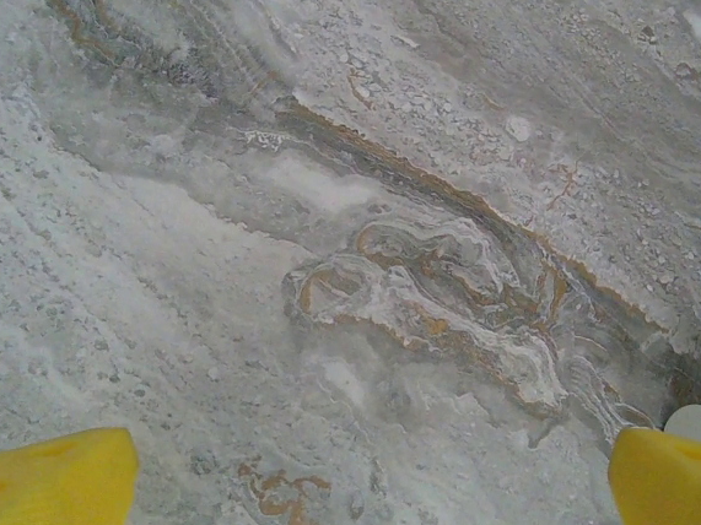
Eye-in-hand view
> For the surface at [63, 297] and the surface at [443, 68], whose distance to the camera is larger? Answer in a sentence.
Between the surface at [443, 68] and the surface at [63, 297], the one that lies farther from the camera is the surface at [443, 68].
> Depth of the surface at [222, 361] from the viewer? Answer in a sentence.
The surface at [222, 361] has a depth from the camera of 147 mm.
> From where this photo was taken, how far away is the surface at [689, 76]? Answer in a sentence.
The distance between the lens and the surface at [689, 76] is 207 mm.
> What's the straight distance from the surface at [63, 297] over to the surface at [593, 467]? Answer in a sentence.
As the crow flies, the surface at [63, 297] to the surface at [593, 467] is 180 mm.
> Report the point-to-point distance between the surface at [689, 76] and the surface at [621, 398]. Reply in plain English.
Straight-line distance, the surface at [689, 76] to the surface at [621, 398]: 146 mm.
